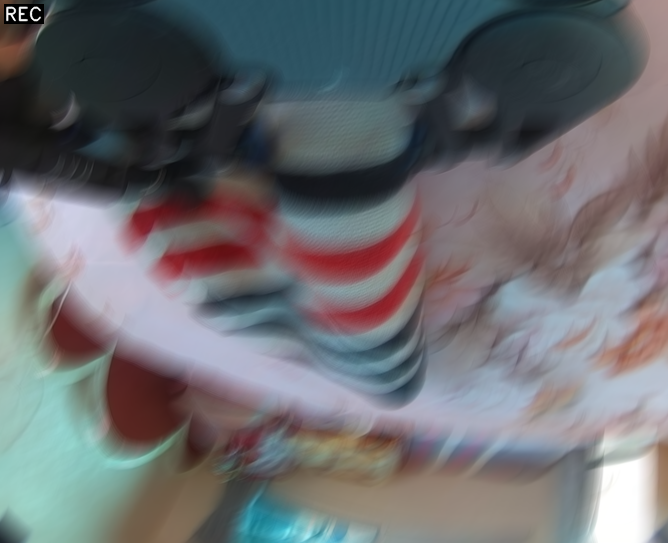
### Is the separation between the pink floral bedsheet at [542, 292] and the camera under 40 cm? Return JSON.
{"estimate": true}

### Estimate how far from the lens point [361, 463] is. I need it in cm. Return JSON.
{"estimate_cm": 118.5}

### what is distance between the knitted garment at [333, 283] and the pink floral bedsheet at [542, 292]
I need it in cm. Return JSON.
{"estimate_cm": 16.0}

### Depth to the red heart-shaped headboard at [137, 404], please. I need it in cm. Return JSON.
{"estimate_cm": 114.2}

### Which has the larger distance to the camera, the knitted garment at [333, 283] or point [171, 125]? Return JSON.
{"estimate": "knitted garment at [333, 283]"}

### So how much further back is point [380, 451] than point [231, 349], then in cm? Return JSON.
{"estimate_cm": 62.2}

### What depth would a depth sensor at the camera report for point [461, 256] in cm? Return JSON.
{"estimate_cm": 19.5}

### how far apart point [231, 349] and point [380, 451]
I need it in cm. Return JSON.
{"estimate_cm": 93.6}

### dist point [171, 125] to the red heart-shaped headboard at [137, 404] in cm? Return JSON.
{"estimate_cm": 158.2}

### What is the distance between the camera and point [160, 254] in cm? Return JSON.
{"estimate_cm": 20.6}

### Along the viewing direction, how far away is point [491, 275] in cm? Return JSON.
{"estimate_cm": 19.7}

